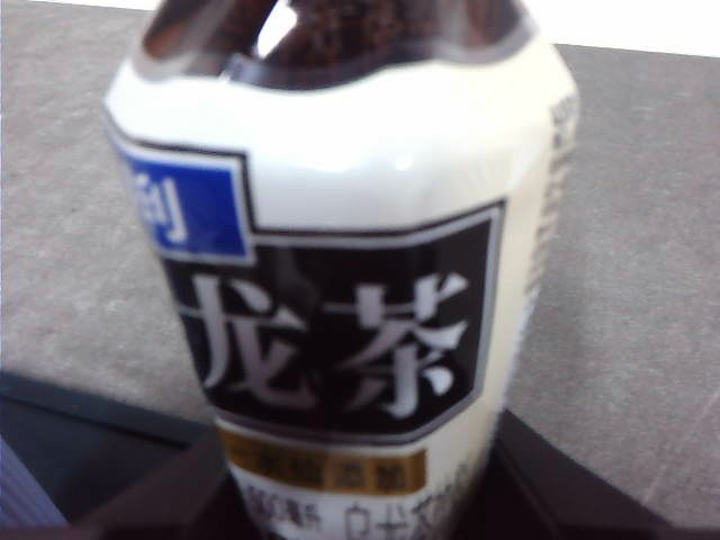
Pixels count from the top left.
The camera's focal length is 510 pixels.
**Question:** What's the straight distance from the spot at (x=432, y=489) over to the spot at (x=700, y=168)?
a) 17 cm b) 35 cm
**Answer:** b

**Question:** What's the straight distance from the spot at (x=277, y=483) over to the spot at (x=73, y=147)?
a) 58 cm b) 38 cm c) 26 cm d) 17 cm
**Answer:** b

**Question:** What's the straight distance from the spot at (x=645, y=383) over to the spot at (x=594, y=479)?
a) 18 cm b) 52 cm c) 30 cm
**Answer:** a

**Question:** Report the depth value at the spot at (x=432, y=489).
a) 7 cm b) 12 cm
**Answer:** a

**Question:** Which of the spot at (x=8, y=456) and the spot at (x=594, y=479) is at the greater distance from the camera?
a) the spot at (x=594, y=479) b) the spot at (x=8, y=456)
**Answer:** b

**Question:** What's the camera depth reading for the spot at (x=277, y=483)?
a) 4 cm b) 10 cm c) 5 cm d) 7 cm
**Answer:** d

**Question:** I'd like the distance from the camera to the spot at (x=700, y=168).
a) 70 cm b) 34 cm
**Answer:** b

